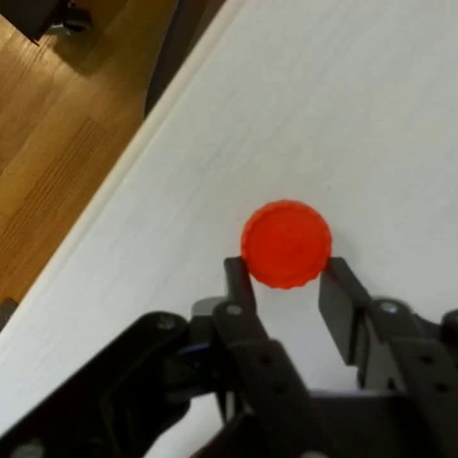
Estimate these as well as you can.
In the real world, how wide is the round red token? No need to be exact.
approx. 3 cm
